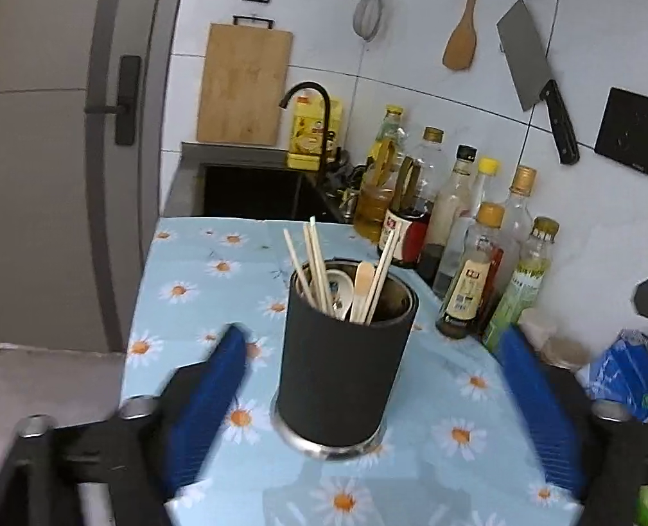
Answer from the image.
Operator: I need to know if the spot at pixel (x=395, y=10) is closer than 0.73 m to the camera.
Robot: no
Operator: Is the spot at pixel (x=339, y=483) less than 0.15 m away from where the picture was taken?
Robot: no
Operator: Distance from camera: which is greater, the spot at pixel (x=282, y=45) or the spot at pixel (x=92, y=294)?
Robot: the spot at pixel (x=92, y=294)
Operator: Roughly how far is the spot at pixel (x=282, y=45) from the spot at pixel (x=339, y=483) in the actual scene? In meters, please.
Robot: 1.132 m
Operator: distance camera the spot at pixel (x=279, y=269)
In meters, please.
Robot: 0.663 m
